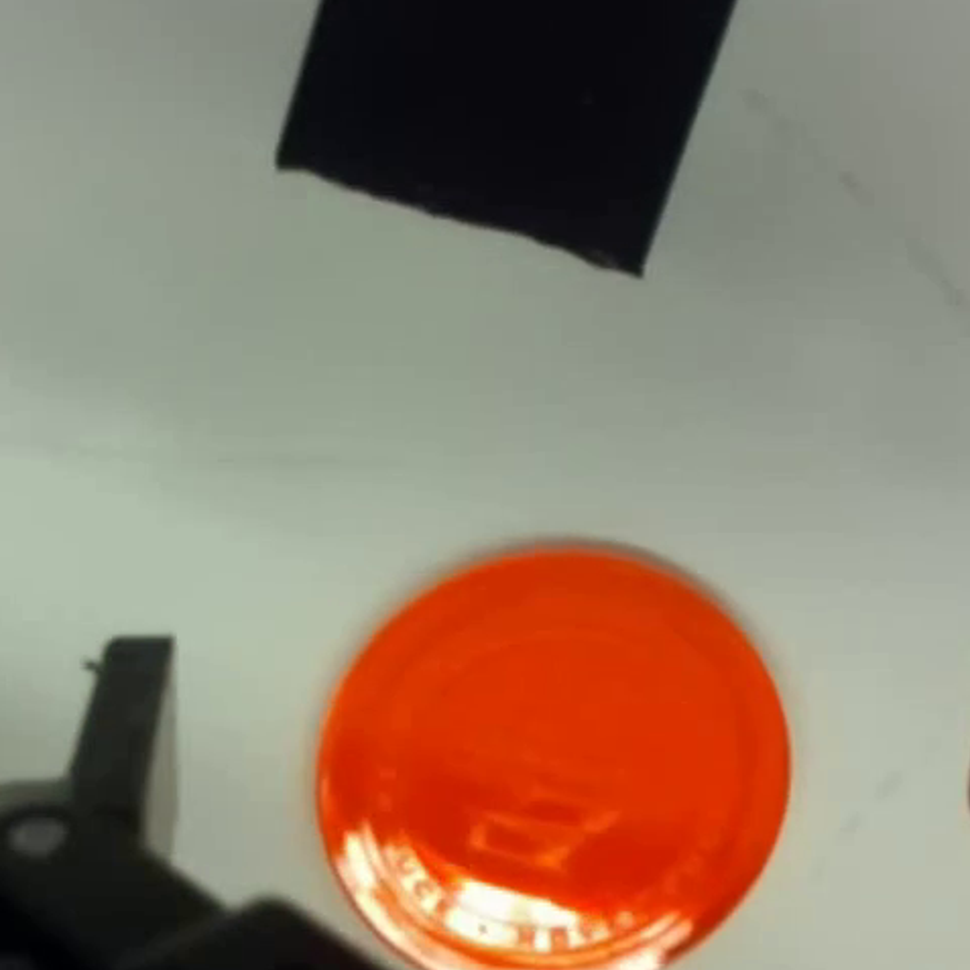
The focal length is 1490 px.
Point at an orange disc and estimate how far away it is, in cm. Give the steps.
Location: (560, 733)
Endpoints: (358, 907), (746, 638)
Apparent size = √((746 - 358)² + (907 - 638)²) = 472 px
Actual size ≈ 6.6 cm
Depth = focal length × actual size / apparent size = 1490 × 6.6 / 472 = 20.8 cm
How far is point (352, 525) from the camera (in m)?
0.20
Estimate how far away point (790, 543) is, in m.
0.20
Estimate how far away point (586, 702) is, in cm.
20.7
